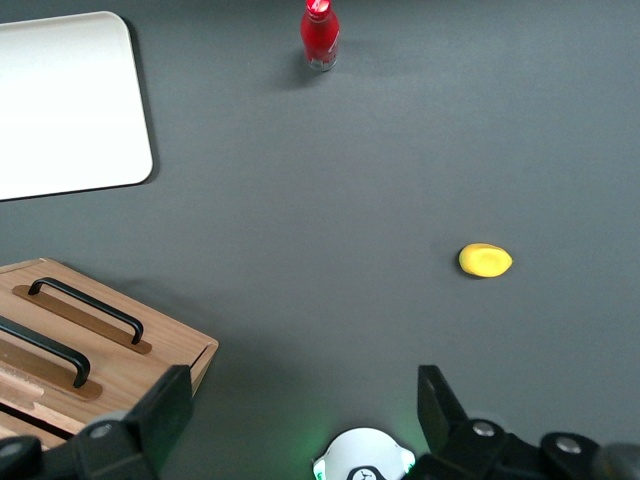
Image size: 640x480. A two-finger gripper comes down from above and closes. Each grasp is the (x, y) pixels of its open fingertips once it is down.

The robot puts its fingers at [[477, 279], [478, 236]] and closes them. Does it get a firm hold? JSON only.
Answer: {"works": true}

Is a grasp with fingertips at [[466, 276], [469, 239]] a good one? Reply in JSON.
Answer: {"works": true}

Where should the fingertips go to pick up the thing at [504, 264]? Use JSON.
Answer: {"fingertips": [[480, 278], [481, 238]]}

